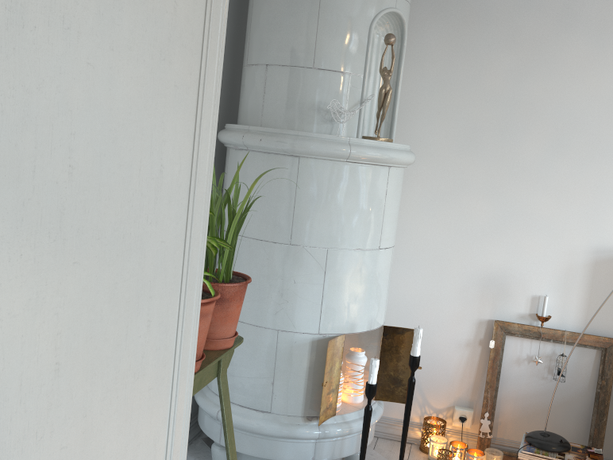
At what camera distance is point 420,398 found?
127 inches

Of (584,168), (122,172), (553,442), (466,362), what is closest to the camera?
(122,172)

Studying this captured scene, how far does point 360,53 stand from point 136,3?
1.89 meters

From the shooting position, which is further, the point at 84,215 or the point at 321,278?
the point at 321,278

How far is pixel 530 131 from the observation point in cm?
300

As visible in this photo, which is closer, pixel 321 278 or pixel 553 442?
pixel 321 278

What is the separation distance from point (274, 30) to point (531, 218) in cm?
138

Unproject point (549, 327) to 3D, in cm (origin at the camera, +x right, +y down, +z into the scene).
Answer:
(107, 43, 306)

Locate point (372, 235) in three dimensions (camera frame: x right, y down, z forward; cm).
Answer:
(24, 2, 259)

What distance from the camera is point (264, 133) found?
8.16ft

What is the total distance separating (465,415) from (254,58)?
1810 millimetres

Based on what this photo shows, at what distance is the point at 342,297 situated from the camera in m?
2.55

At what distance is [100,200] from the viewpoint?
67 centimetres

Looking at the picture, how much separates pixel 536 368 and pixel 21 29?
2937 millimetres

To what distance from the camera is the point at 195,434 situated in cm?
302

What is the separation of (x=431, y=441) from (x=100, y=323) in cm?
259

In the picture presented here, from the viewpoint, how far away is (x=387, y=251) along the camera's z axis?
2680 millimetres

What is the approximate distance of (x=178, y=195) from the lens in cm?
83

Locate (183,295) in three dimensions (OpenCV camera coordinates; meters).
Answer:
(-0.15, 0.08, 0.88)

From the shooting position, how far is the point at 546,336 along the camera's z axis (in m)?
3.03

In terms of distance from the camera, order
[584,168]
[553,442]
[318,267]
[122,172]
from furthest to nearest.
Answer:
1. [584,168]
2. [553,442]
3. [318,267]
4. [122,172]

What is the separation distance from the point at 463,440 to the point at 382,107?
1589 millimetres

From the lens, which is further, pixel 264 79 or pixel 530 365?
pixel 530 365
